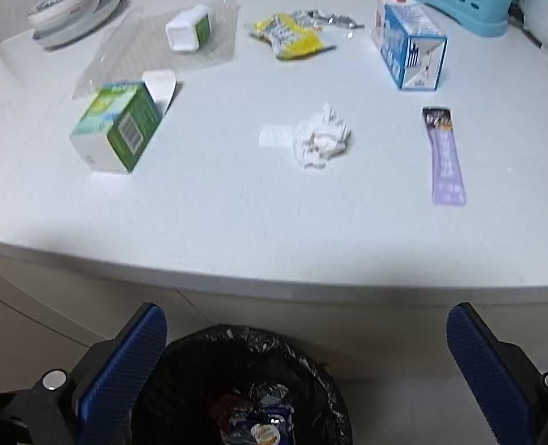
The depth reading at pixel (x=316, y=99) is 31.5 centimetres.
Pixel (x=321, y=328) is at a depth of 37.9 centimetres.
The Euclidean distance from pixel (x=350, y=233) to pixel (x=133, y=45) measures 40.9 centimetres.
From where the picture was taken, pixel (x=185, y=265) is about 23.9 centimetres away.
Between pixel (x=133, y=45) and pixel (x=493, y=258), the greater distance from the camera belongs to pixel (x=133, y=45).
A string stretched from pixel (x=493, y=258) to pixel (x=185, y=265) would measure 21.8 centimetres.
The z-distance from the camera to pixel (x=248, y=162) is 28.2 centimetres.
